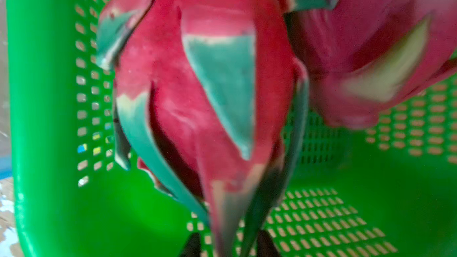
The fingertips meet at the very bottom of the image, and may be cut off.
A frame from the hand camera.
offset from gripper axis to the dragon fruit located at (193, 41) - Left: 14 millimeters, then up: 75 millimeters
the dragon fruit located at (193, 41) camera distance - 79 millimeters
